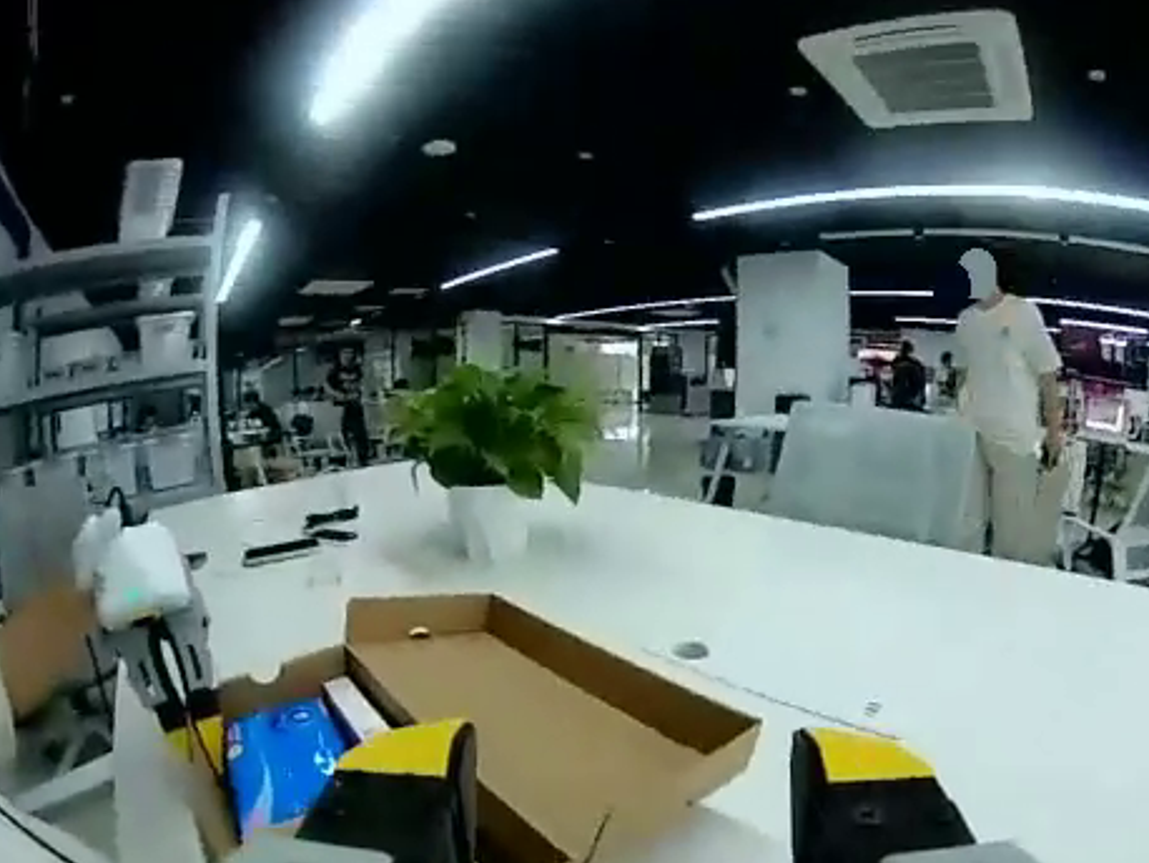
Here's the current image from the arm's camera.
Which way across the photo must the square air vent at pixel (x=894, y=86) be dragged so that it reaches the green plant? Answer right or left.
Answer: Left.
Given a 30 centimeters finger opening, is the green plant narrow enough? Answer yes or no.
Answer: Yes.
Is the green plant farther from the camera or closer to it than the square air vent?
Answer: Closer.
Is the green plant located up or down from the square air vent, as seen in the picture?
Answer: Down.
